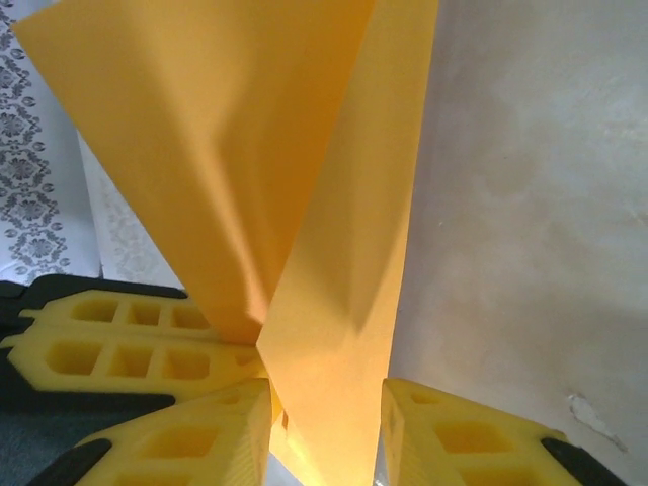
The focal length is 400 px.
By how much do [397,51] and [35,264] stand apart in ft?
2.234

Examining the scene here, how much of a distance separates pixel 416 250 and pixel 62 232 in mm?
643

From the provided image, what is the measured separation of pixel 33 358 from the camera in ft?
0.271

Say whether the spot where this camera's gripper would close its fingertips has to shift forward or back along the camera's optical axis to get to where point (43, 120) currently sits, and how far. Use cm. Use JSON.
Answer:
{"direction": "forward", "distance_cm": 45.1}

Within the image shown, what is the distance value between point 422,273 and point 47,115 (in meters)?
0.627

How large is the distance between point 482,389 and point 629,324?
0.041 meters

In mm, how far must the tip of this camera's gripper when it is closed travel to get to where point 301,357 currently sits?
12

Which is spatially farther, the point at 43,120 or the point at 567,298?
the point at 43,120

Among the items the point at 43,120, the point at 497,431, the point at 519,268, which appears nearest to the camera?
the point at 497,431

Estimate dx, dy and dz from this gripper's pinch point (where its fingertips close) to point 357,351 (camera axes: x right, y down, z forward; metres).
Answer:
(0.008, -0.007, 0.014)

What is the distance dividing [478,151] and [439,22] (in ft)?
0.105

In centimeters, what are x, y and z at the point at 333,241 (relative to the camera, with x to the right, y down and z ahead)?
(0.2, -0.1, 9.1)

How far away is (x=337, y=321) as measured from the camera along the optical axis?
100 mm

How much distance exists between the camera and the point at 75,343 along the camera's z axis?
0.296 feet

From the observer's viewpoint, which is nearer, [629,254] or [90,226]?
[629,254]

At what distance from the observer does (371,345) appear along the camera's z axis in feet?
0.356

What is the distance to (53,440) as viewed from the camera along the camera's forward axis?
0.240 ft

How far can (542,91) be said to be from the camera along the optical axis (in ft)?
0.261

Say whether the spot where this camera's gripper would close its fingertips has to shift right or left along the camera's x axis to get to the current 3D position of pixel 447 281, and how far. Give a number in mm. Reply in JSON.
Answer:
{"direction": "right", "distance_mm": 33}

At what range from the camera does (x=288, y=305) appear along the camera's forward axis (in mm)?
96

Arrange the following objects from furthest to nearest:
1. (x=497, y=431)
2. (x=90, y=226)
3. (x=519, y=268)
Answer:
(x=90, y=226) → (x=519, y=268) → (x=497, y=431)

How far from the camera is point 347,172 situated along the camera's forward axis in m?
0.085

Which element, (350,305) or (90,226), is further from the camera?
(90,226)

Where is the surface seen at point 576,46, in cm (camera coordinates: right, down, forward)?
(4.7, -3.8, 7.3)

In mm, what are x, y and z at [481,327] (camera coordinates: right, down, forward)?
(41, 21, 102)

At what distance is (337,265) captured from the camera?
94mm
